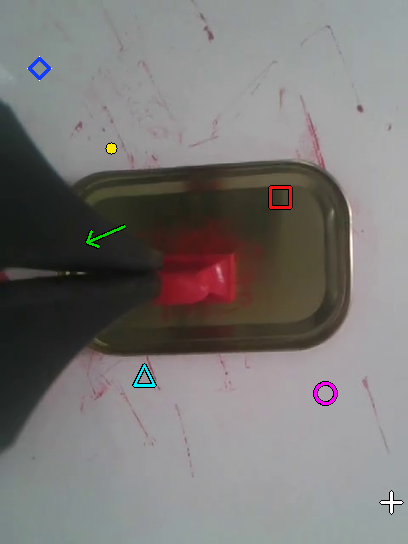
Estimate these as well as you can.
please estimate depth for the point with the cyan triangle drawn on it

About 212mm.

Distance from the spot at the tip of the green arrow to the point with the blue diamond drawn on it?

About 157mm.

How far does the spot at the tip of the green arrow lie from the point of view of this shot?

About 86mm.

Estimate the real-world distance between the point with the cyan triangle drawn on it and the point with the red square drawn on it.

About 111mm.

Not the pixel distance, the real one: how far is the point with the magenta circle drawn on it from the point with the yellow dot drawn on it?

About 161mm.

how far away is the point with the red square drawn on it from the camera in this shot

About 200mm.

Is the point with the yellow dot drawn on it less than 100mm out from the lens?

No.

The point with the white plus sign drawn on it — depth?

About 216mm.

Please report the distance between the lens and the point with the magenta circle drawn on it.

About 212mm.

